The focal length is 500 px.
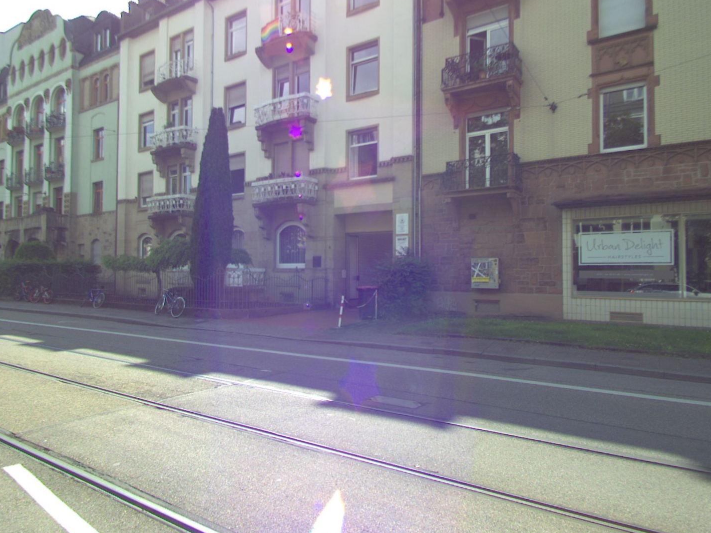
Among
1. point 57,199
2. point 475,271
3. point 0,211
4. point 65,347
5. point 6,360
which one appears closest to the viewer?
point 6,360

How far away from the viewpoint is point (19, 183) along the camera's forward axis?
116ft

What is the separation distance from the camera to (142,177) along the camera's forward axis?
28615mm

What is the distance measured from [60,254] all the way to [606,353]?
1300 inches

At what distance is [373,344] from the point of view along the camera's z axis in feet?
38.1

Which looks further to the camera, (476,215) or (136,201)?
(136,201)

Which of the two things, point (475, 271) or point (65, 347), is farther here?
point (475, 271)

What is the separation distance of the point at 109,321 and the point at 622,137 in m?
20.5

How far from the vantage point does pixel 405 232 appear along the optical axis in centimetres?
1917

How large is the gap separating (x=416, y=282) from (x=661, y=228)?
8649 millimetres

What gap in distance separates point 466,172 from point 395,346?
9.24m

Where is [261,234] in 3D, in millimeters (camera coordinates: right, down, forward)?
(-4381, -1429, 22769)

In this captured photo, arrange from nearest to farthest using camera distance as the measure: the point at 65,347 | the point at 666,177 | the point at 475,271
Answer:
1. the point at 65,347
2. the point at 666,177
3. the point at 475,271

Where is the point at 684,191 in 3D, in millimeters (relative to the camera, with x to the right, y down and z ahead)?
(8658, -1940, 14297)

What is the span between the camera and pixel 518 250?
17275mm

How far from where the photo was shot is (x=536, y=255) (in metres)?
17.0

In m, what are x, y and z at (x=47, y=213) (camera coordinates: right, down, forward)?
(-20.01, -3.36, 30.32)

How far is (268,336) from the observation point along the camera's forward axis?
12.9 metres

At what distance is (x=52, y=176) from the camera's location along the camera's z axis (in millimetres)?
32142

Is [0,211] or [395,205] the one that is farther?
[0,211]

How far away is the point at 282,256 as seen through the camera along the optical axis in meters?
22.9

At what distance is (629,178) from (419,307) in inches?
284

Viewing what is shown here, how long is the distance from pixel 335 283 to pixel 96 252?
19.0 metres
